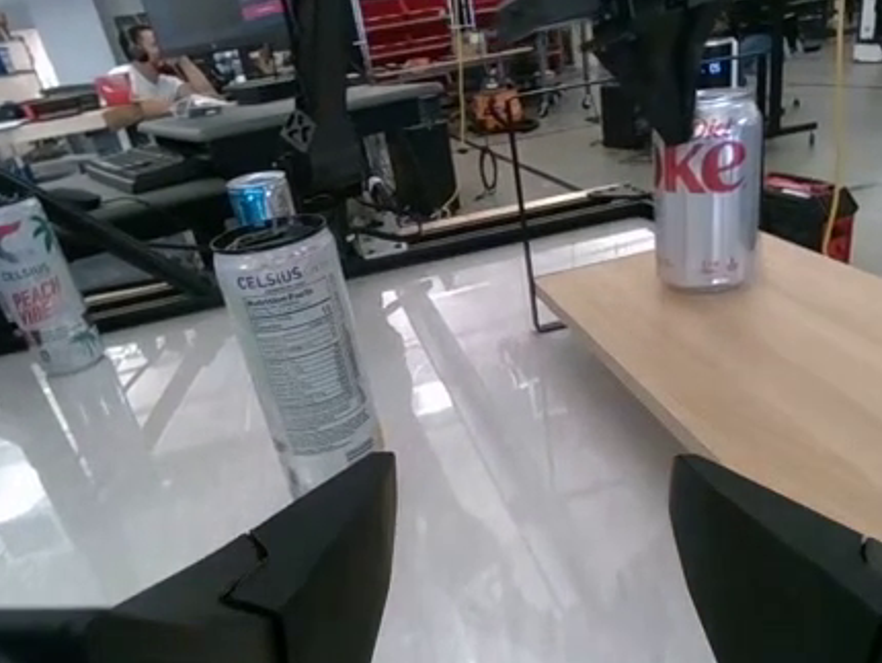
> Left or right: which way must the jaws travel to line up with the silver Diet Coke can at x=706, y=191?
1. left 2. right
2
> What's the along-axis gap between the gripper tips and the silver Diet Coke can at x=706, y=191?
1. 65.0 cm 2. 33.6 cm
2
> vertical distance from gripper axis to the silver Diet Coke can at x=706, y=191 (gripper frame)? Give it in centimeters.
1.4 cm up
